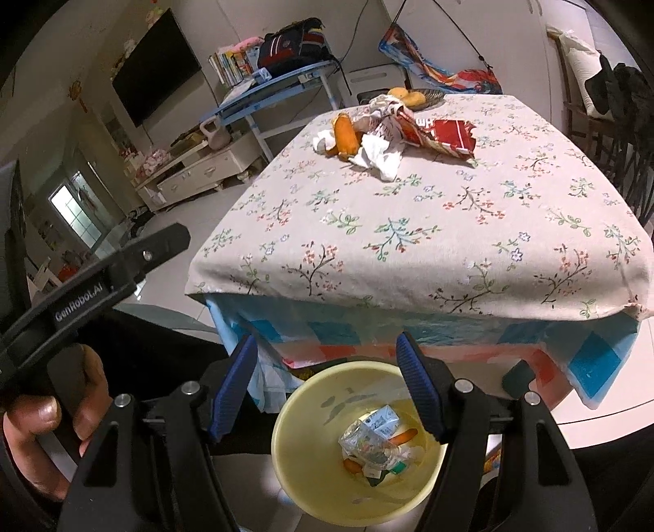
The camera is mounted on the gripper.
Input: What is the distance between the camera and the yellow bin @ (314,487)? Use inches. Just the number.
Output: 10.1
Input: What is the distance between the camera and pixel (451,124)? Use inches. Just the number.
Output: 9.3
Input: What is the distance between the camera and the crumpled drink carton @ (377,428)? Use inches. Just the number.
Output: 16.1
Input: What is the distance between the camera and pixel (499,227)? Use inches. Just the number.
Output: 5.8
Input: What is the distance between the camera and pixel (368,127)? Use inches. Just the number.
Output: 11.4
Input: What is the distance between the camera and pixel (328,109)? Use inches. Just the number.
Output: 50.9
